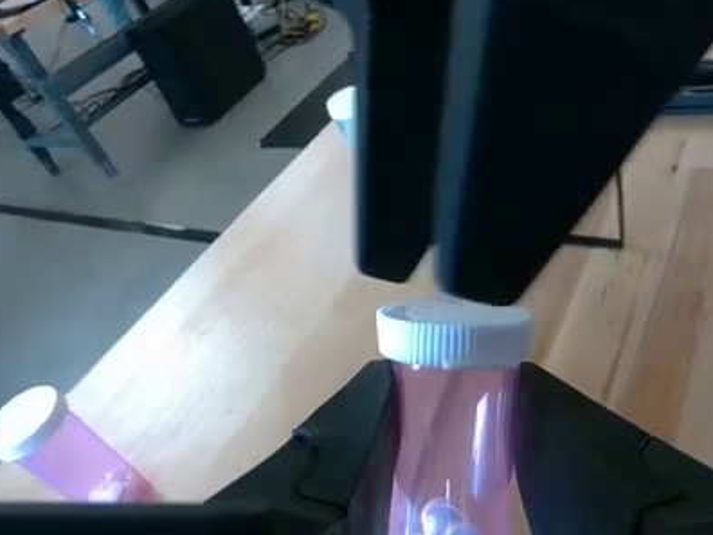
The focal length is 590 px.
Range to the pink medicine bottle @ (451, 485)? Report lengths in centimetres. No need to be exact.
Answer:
10 cm.
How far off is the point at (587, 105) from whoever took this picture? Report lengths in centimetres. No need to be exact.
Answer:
6 cm.
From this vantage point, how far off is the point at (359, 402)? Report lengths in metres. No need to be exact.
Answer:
0.08 m.
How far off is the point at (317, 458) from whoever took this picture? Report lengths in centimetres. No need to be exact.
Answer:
7 cm.
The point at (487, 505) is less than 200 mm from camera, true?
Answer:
Yes.
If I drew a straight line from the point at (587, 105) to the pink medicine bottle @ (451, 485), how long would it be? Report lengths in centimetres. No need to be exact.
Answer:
7 cm.
